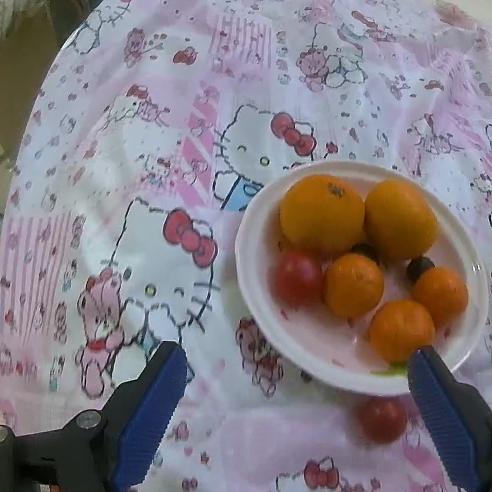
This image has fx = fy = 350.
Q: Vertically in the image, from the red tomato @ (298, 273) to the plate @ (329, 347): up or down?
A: down
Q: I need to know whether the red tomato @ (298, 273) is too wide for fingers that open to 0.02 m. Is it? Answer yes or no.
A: yes
